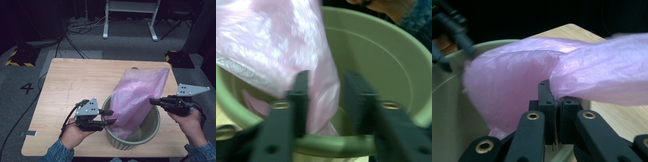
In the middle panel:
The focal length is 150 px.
**Question:** How far is pixel <427, 66> from where the picture was taken?
A) 154 millimeters
B) 102 millimeters
C) 354 millimeters
D) 234 millimeters
**Answer:** A)

**Question:** From the camera, how far is pixel <426, 86>?
A) 146 millimeters
B) 99 millimeters
**Answer:** A)

**Question:** depth of pixel <370, 36>
A) 406 millimeters
B) 734 millimeters
C) 124 millimeters
D) 225 millimeters
**Answer:** D)

**Question:** Is pixel <233, 55> or is pixel <396, 98> the farther one from the camera?
A) pixel <233, 55>
B) pixel <396, 98>
**Answer:** B)

**Question:** Is the separation between pixel <366, 94> and the camera under 44 millimeters?
A) No
B) Yes
**Answer:** A)

**Question:** please estimate depth for pixel <362, 32>
A) 160 millimeters
B) 230 millimeters
**Answer:** B)

